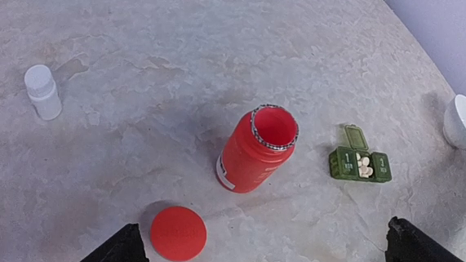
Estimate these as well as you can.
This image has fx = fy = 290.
### As a shutter curtain closes across the frame starting from the right, which is hidden last, the red bottle near column 259, row 144 or the red cap near column 178, row 232?
the red cap

### Where should a robot be, right or left of the small white bottle near column 41, row 85, to pull it away from the side edge of the picture it's nearest?
right

### Between the claim that the small white bottle near column 41, row 85 is further left than the red bottle near column 259, row 144 and the claim that the red bottle near column 259, row 144 is further left than the small white bottle near column 41, row 85, which is correct, the first claim or the second claim?
the first claim

